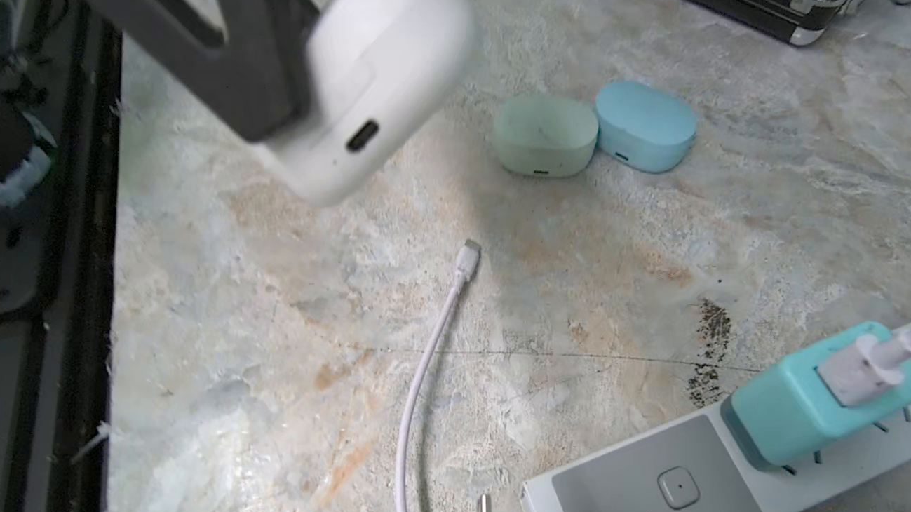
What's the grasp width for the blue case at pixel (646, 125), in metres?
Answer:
I'd put it at 0.056 m.
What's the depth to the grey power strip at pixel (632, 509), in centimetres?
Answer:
It's about 16.8 cm away.
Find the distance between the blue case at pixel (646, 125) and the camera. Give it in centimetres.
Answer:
Maybe 26.6 cm.
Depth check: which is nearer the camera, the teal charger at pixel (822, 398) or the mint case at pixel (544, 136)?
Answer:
The teal charger is nearer.
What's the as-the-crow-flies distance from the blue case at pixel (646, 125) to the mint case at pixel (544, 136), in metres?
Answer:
I get 0.058 m.
